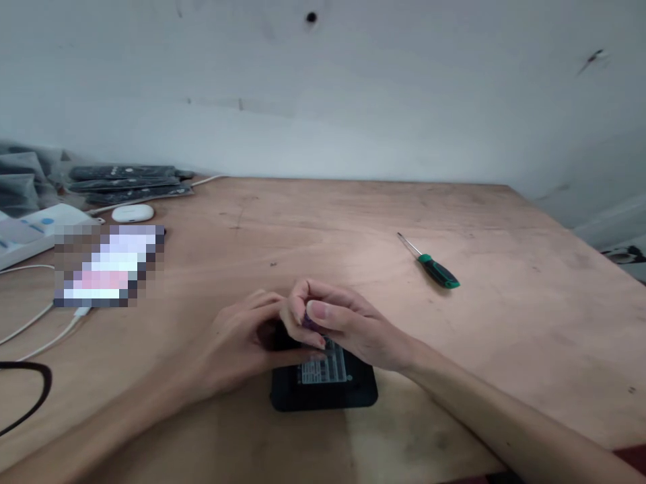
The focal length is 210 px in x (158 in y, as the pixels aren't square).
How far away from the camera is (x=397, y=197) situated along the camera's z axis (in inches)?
20.49

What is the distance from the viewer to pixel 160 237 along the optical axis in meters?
0.354

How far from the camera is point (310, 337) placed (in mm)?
179

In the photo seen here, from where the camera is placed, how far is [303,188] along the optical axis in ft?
1.598

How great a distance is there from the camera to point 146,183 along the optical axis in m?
0.383

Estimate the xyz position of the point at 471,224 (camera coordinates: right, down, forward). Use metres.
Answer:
(0.327, -0.052, 0.488)

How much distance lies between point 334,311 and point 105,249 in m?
0.362

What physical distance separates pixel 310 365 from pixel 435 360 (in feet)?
0.411

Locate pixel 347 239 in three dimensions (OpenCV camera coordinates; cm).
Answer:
(4.4, -0.6, 39.3)

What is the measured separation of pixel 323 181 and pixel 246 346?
463 millimetres

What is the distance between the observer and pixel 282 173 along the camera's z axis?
48.5 cm

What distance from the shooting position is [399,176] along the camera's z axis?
1.875 ft

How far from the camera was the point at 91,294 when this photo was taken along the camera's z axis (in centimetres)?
28.4

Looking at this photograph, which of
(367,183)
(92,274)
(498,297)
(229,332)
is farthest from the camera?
(367,183)

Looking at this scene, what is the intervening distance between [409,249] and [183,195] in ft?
1.482

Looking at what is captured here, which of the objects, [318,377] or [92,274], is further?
[92,274]

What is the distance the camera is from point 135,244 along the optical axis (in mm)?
324

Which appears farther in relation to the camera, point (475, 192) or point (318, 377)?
point (475, 192)

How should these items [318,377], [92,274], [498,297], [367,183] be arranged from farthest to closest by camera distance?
[367,183] > [498,297] > [92,274] > [318,377]

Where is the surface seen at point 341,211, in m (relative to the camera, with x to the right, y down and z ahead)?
(0.037, -0.085, 0.448)

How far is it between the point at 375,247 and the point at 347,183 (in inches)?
9.94

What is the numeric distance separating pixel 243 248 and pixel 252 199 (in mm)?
160
